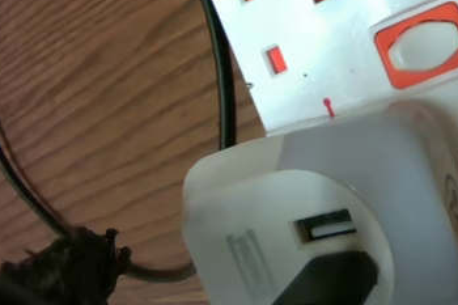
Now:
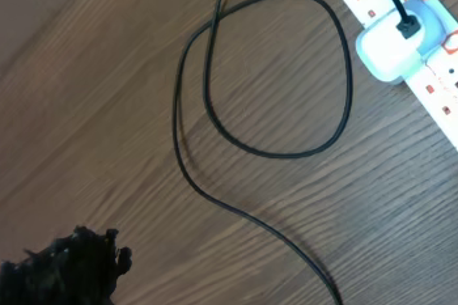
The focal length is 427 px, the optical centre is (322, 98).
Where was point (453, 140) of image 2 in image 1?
out of view
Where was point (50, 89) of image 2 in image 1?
out of view
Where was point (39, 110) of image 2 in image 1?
out of view
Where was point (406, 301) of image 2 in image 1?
out of view
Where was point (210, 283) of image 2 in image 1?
out of view
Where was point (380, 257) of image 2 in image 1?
out of view
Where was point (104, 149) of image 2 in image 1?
out of view
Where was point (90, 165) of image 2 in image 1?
out of view
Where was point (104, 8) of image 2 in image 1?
out of view
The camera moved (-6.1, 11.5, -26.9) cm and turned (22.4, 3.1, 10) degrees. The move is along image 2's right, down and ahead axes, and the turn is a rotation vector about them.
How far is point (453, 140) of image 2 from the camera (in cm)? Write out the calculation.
Match in image 1: out of view, so can't triangulate
Estimated depth ≈ 34.8 cm
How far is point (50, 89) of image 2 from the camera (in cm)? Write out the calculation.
Match in image 1: out of view, so can't triangulate
Estimated depth ≈ 56.4 cm
